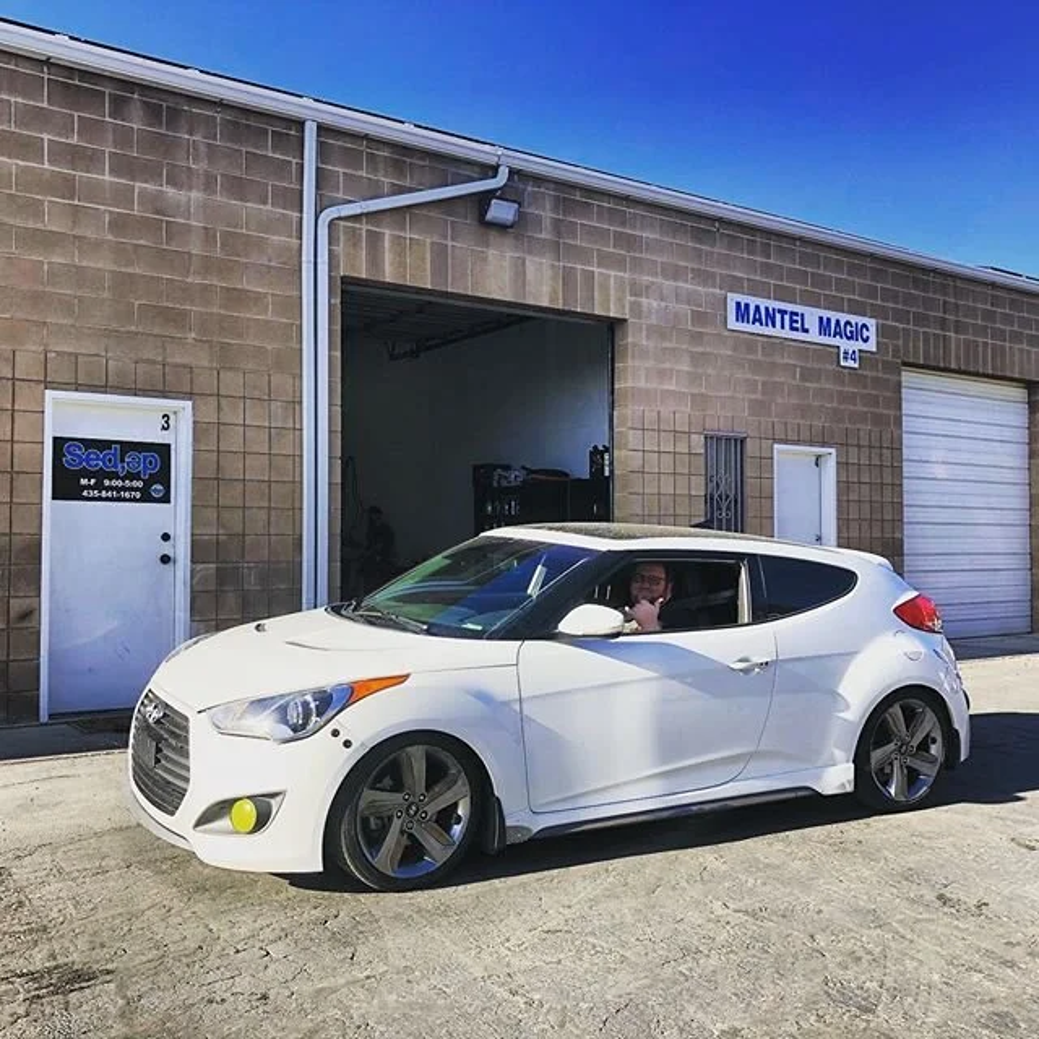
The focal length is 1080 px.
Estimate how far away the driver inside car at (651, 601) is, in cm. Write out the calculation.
Edge pixels: (654, 562), (643, 633)
Actual span: about 34.9 cm
Apparent span = sqrt((654 - 643)^2 + (633 - 562)^2) = 72 px
Distance from the camera = focal length * actual span / apparent span = 1080 * 34.9 / 72 = 523.5 cm
